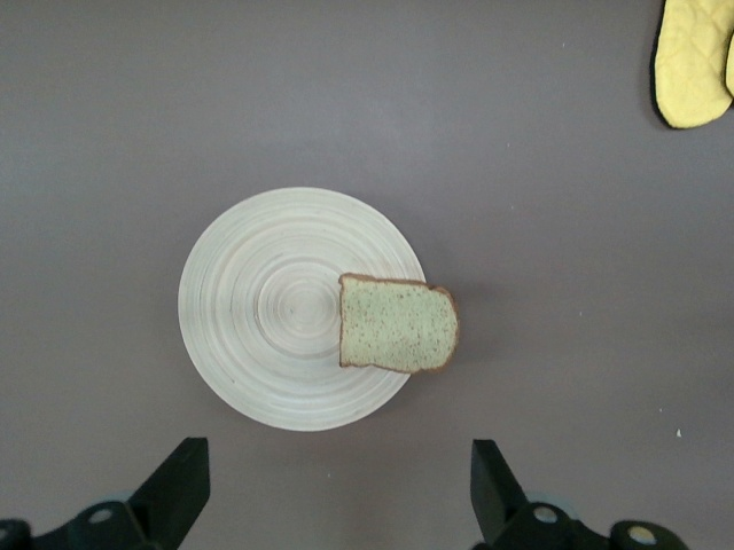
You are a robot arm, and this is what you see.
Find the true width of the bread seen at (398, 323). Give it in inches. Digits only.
5.5

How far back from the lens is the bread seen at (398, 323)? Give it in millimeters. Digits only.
516

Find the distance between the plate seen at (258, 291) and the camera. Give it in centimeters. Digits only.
54.4

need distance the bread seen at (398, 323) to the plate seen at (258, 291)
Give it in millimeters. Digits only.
175

